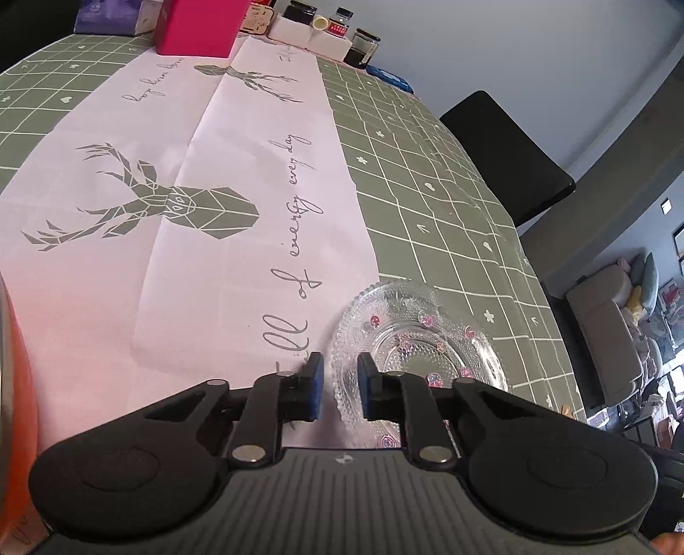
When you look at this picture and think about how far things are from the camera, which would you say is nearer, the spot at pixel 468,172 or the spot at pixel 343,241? The spot at pixel 343,241
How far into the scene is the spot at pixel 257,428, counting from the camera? 7.0 centimetres
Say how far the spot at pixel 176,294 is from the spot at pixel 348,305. 10.5 centimetres
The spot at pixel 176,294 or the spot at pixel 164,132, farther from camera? The spot at pixel 164,132
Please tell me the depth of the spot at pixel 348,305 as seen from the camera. 20.3 centimetres
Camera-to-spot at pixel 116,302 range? 13.2 centimetres
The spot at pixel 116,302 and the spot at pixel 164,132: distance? 16.7 centimetres
